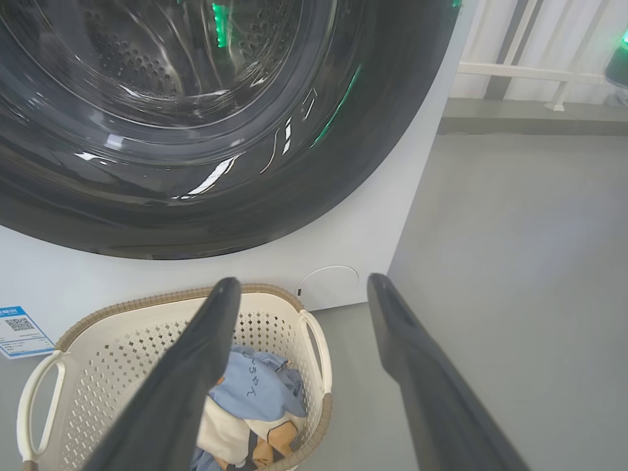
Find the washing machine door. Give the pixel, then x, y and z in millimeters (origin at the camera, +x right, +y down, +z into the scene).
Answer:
[156,223], at (-157, -12, 319)

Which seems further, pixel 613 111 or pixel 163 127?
pixel 613 111

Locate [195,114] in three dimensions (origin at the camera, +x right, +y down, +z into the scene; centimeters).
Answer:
(-12.2, -12.4, 32.7)

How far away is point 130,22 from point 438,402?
1.140ft

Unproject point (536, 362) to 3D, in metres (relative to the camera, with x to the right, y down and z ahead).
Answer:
(0.365, 0.210, 0.528)

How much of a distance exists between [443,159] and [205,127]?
37.76 inches

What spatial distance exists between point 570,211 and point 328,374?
0.941m

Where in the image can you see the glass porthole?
(156, 65)

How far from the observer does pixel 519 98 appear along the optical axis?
145.8 centimetres

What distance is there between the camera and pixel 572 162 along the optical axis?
3.856 feet

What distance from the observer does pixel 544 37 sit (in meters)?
1.203

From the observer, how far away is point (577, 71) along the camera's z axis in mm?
1286

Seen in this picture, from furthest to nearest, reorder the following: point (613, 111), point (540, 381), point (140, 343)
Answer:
point (613, 111)
point (540, 381)
point (140, 343)

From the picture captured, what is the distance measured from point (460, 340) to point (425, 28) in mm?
481

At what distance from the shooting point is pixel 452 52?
31.0 cm

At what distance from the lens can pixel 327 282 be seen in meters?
0.501

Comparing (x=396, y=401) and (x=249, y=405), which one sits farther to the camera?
(x=396, y=401)

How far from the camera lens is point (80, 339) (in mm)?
355

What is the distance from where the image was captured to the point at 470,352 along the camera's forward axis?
1.738 ft
